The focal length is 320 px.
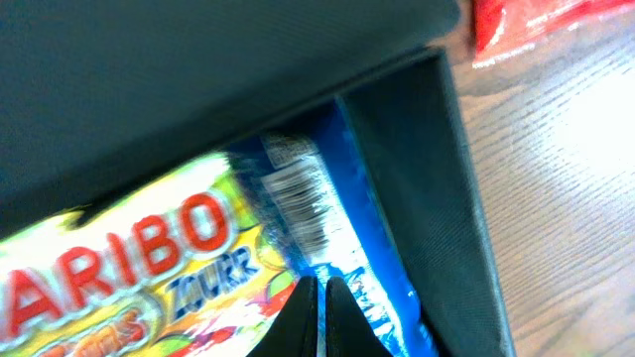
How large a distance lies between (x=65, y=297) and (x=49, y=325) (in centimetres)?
1.1

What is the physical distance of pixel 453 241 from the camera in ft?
0.314

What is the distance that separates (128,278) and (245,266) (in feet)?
0.144

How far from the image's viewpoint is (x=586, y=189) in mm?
200

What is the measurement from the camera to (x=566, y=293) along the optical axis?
22.5 centimetres

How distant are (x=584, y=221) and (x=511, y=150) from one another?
0.088 m

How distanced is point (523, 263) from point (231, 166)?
193 mm

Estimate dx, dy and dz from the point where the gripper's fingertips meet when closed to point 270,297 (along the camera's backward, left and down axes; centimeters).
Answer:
(-3.5, 1.9, 1.4)

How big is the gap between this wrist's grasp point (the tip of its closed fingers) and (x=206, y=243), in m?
0.052

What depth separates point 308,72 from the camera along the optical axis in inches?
2.26

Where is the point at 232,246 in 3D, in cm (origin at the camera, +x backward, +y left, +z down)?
(-12.5, 3.4, 2.6)

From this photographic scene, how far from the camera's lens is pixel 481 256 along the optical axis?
3.38 inches

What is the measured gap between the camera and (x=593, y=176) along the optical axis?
0.198 meters

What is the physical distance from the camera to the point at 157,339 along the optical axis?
0.122 metres

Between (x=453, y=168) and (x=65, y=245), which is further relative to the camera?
(x=65, y=245)

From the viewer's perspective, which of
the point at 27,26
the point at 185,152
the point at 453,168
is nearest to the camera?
the point at 185,152

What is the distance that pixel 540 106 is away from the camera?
17.2cm

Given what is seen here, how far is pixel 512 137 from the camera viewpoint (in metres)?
0.173

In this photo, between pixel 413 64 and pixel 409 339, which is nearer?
pixel 413 64

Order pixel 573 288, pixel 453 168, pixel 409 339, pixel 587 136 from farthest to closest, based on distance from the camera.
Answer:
pixel 573 288, pixel 587 136, pixel 409 339, pixel 453 168

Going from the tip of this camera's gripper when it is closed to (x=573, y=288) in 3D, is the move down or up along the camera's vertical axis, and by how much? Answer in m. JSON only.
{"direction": "down", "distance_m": 0.044}

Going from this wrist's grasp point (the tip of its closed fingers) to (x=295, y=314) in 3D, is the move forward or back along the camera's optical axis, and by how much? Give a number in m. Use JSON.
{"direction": "back", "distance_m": 0.027}

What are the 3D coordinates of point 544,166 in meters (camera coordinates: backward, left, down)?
(-0.185, -0.130, -0.007)

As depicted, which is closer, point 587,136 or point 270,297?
point 270,297

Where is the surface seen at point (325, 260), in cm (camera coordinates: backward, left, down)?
(-11.1, -0.2, 2.8)

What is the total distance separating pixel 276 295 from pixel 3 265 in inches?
3.87

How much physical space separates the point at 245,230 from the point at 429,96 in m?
0.084
